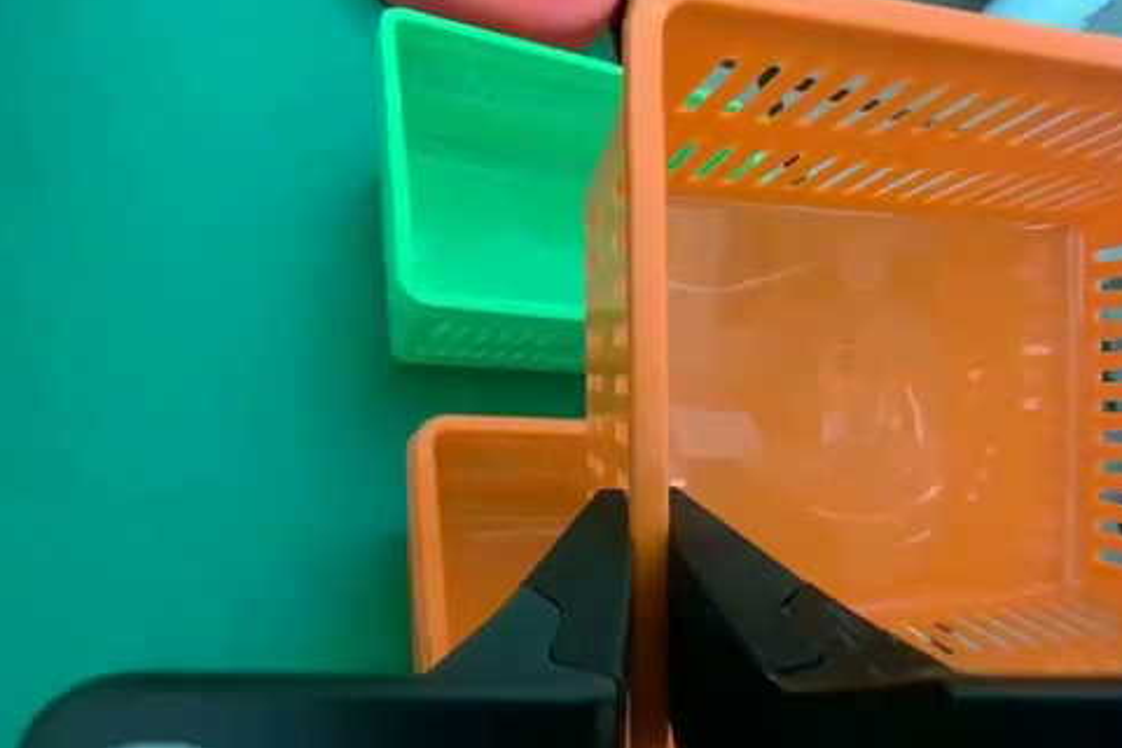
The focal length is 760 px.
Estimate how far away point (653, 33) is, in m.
0.09
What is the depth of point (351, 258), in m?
0.28
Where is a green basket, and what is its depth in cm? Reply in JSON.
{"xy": [501, 104], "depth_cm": 29.3}
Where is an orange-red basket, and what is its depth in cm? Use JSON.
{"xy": [947, 239], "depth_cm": 16.7}
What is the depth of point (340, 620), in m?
0.22
